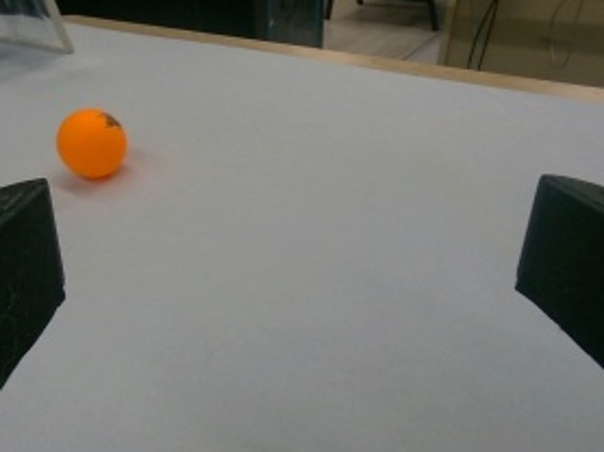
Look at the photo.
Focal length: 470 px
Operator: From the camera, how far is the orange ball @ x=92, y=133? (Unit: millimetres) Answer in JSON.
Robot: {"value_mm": 265}
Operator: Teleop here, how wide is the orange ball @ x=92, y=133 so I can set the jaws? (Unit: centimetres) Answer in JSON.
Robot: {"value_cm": 3.9}
